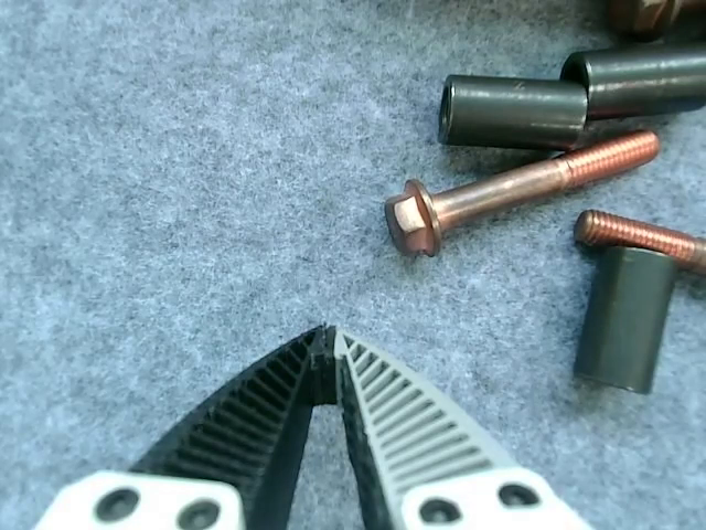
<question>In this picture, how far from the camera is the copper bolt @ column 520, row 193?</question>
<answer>12.5 centimetres</answer>
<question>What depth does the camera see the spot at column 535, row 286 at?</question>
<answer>13.2 centimetres</answer>
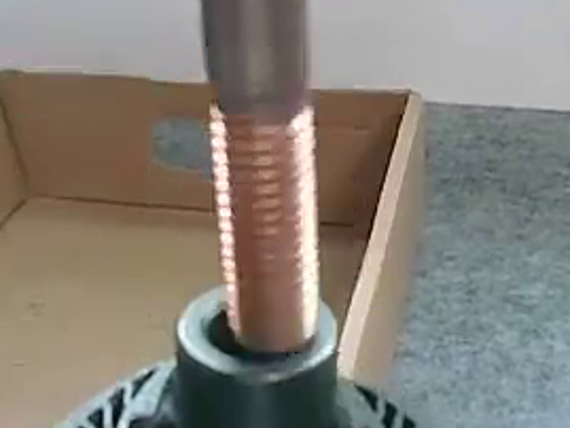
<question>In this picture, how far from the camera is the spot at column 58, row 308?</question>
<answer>38.9 centimetres</answer>
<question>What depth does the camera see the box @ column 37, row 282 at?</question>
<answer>40.4 centimetres</answer>
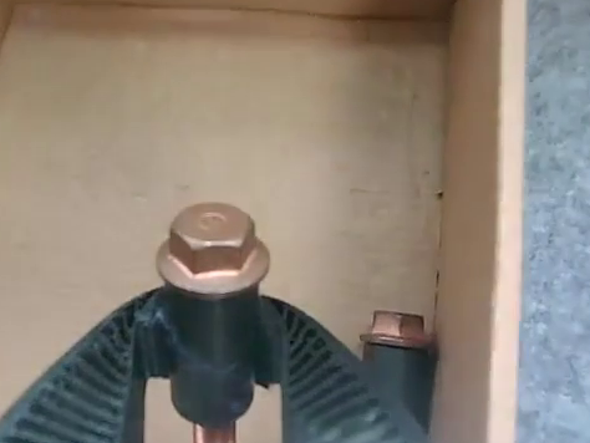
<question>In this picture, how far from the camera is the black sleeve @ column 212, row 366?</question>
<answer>11.2 centimetres</answer>
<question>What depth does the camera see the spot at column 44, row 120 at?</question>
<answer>22.1 centimetres</answer>
